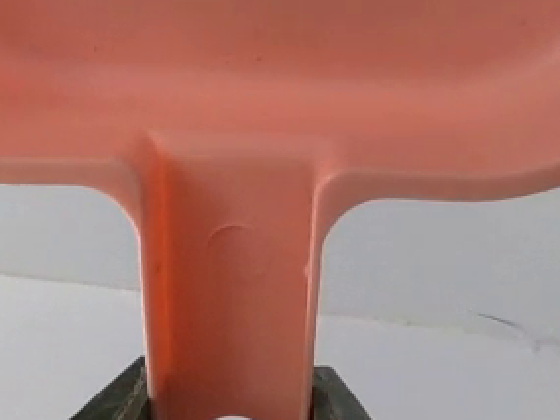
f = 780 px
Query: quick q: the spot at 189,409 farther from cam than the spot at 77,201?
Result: No
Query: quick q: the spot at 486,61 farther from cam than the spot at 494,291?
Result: No
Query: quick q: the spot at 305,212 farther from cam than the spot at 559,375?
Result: No
